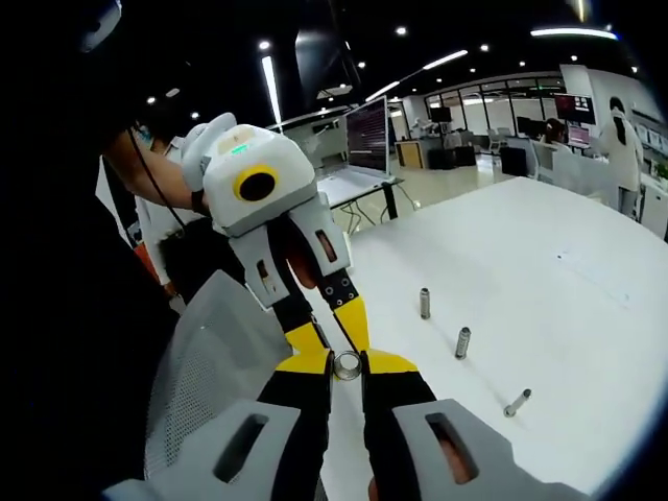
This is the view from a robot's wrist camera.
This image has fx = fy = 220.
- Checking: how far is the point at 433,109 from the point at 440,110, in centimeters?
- 17.8 centimeters.
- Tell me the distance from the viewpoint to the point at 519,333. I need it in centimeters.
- 23.8 centimeters.
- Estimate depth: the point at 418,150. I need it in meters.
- 4.533 meters.
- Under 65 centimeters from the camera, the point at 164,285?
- No.
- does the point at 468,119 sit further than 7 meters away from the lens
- No.
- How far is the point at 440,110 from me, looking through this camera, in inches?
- 154.6 inches.
